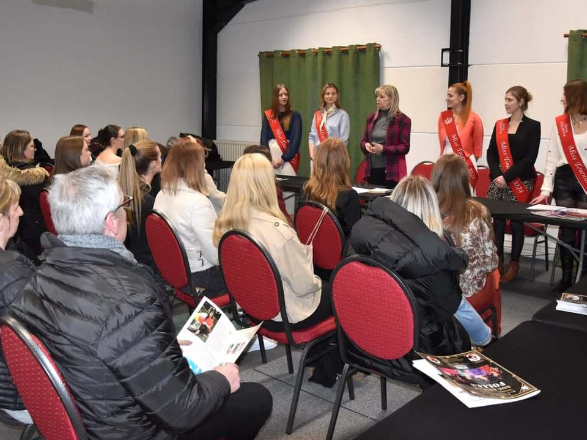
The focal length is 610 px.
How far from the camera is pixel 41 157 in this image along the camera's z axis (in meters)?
6.39

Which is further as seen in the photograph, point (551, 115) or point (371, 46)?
point (371, 46)

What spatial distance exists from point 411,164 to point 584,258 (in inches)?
105

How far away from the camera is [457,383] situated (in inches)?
58.3

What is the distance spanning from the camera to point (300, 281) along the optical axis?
98.3 inches

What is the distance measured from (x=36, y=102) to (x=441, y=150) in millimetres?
4665

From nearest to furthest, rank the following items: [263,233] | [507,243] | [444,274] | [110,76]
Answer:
[444,274] → [263,233] → [507,243] → [110,76]

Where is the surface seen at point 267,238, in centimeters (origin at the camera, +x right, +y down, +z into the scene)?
(-11, 8, 255)

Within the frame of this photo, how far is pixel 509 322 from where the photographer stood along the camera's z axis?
12.8 ft

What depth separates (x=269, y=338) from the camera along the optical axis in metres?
2.64

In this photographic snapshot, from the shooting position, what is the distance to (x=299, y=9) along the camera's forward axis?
7.60 m

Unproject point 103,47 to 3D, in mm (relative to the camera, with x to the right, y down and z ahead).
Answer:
(-2418, -2193, 7610)

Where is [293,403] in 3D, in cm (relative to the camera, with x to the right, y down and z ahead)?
(0, 75, 249)

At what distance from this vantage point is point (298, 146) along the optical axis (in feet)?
21.1

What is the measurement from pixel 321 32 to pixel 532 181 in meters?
3.58

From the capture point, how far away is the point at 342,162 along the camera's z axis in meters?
3.53

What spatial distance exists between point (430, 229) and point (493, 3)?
14.4ft

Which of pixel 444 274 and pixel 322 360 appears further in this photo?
pixel 322 360

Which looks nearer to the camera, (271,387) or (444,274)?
(444,274)

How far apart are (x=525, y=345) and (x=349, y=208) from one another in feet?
6.03

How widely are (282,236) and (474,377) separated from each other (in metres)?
1.16

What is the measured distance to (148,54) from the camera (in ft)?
26.7

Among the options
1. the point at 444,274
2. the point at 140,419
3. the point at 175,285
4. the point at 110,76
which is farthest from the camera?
the point at 110,76
